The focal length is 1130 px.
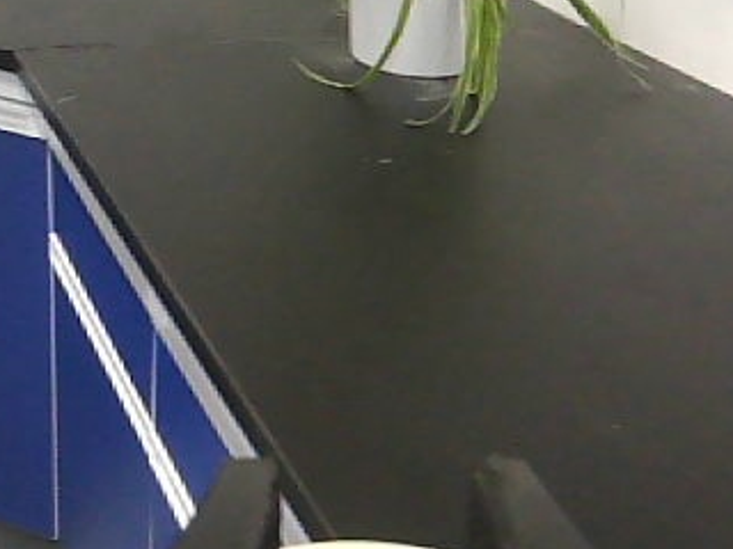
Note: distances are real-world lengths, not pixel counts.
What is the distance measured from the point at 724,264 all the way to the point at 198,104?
1.669 feet

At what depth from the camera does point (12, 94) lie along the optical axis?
121.3 cm

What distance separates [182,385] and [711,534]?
435 millimetres

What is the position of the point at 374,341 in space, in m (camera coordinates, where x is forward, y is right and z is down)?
(0.738, 0.005, 0.045)

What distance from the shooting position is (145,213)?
870mm

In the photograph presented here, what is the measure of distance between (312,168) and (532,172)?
0.20 meters

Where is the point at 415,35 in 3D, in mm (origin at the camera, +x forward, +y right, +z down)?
(1191, 52, -254)

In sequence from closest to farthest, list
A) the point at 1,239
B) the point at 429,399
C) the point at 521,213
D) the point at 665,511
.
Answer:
the point at 665,511, the point at 429,399, the point at 521,213, the point at 1,239

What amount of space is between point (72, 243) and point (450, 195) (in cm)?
44.9

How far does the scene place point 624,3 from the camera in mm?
1426

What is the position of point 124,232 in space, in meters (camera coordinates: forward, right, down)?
(0.856, -0.183, -0.032)

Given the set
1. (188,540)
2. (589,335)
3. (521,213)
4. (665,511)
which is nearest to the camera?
(188,540)

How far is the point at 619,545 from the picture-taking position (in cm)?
58.7

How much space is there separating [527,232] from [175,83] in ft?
1.38

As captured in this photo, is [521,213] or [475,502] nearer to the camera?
[475,502]

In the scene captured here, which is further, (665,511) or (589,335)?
(589,335)

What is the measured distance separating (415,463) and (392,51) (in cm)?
67.5

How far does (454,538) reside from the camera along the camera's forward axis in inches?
22.83

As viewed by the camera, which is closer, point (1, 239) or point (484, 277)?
point (484, 277)

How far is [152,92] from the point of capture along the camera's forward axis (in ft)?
3.60

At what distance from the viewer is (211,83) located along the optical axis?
1.14 m

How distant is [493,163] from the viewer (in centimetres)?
102.9

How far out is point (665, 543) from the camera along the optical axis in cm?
59.4
